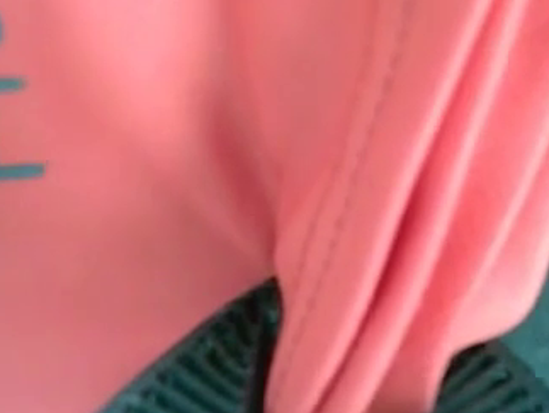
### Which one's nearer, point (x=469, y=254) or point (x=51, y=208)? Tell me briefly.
Point (x=469, y=254) is in front.

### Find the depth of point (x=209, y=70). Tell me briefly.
0.135 metres.

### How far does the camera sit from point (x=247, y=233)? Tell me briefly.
Around 0.137 metres.

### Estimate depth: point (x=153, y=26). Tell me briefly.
Around 0.135 metres.

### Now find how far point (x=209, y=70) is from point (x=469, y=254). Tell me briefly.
Somewhere around 0.058 metres.

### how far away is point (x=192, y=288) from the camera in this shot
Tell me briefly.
Somewhere near 0.141 metres.

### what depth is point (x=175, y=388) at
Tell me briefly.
Looks like 0.106 metres.

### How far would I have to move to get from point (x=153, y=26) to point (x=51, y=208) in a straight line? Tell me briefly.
That's roughly 0.036 metres.

